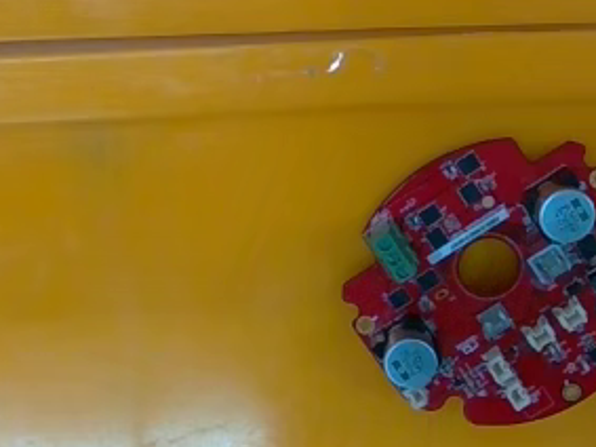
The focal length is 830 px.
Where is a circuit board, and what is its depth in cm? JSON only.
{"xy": [567, 313], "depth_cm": 25.0}
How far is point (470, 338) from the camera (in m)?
0.259
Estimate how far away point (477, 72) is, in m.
0.176
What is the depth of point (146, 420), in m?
0.280
